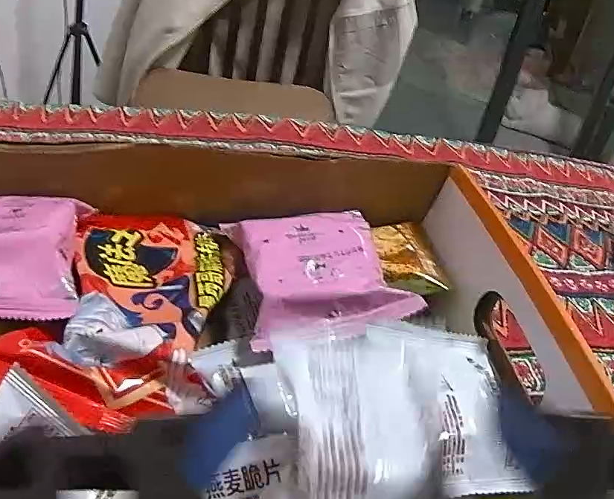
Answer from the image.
As for the white packet at (363, 427) and point (418, 222), the farther away is point (418, 222).
The distance between the lens and point (267, 71) is 107.3cm.
Straight-line distance, point (267, 71) to the box at (534, 271): 93.7cm.
The white packet at (363, 427) lies at a distance from the orange-red bag at (147, 271) of about 14.8cm.
The box at (534, 271) sits 22.9cm from the camera.
The camera sees the orange-red bag at (147, 271) at a depth of 24.8cm.
Point (468, 128) has a depth from the camera of 209.4cm.
Point (146, 28) lies at a distance from point (382, 245) of about 84.0cm.
